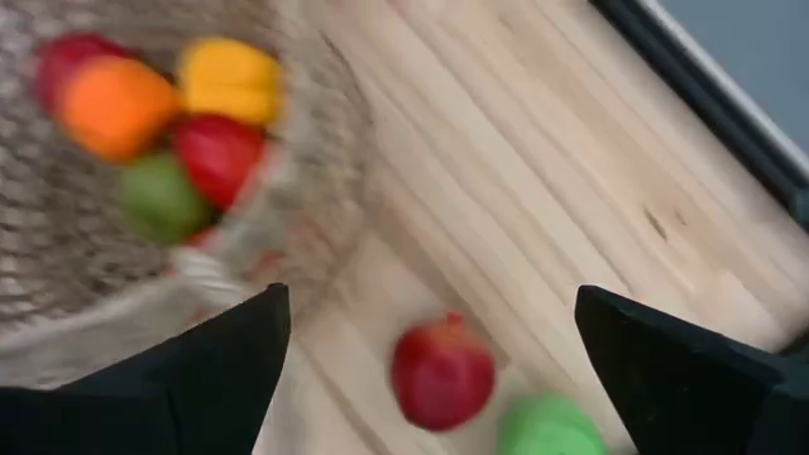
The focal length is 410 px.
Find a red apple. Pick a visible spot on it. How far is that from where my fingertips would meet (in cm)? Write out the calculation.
Where the fingertips would meet: pixel (440, 299), depth ≈ 10.9 cm
Red apple: pixel (441, 372), depth ≈ 28.9 cm
Forward = object depth - fingertip depth = 28.9 - 10.9 = 18.0 cm
Right of the fingertips ≈ 1.9 cm
Down from the fingertips ≈ 8.3 cm
Total distance = √(forward² + right² + down²) = √(18.0² + 1.9² + 8.3²) = 19.9 cm
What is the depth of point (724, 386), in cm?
6.4
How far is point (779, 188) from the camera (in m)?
0.333
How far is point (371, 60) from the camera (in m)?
0.377
